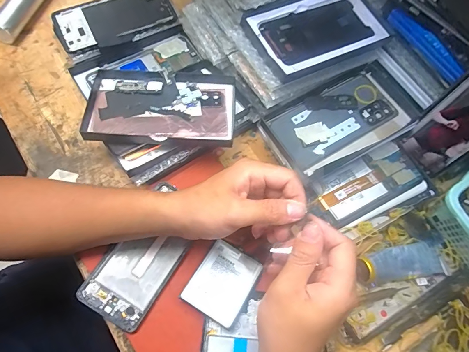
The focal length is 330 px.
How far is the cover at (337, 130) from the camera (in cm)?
40.3
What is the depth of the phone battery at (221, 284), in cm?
36.2
